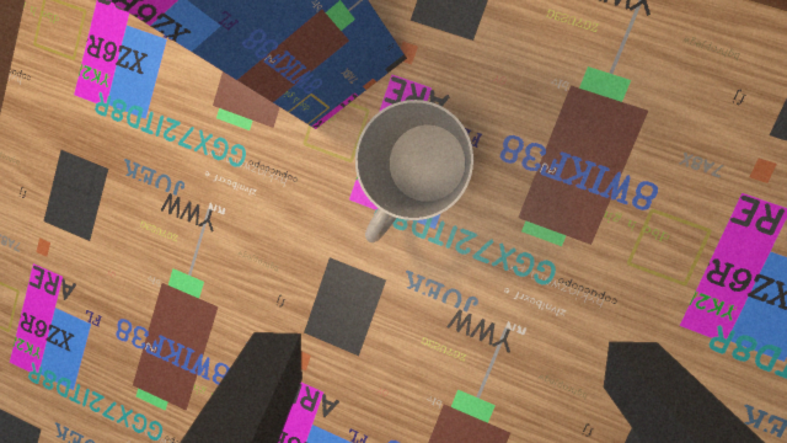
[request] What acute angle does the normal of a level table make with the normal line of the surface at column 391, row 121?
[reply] 85 degrees
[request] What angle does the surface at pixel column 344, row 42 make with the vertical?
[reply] 14 degrees
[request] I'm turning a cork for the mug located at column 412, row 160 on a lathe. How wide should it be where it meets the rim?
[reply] 8 centimeters
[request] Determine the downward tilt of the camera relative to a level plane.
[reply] 78 degrees
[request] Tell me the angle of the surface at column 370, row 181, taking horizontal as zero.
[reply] 85 degrees
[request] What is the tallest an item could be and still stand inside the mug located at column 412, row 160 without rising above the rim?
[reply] 8 centimeters
